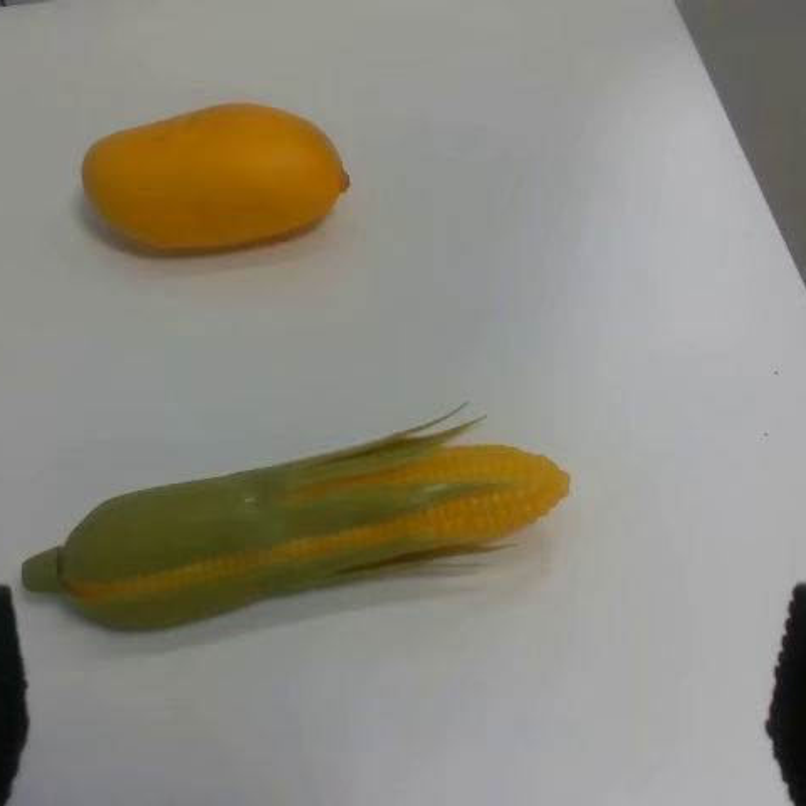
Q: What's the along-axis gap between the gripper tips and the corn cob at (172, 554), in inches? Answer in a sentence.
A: Only counting the approach direction, the corn cob at (172, 554) is forward of the fingertip plane by 8.5 inches.
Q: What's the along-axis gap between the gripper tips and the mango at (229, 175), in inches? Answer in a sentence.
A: Only counting the approach direction, the mango at (229, 175) is forward of the fingertip plane by 13.9 inches.
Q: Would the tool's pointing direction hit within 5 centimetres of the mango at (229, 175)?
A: No.
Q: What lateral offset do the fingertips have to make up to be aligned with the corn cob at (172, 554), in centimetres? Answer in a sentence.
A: The lateral shift required before the jaws line up with the corn cob at (172, 554) is 7.6 centimetres to the left.
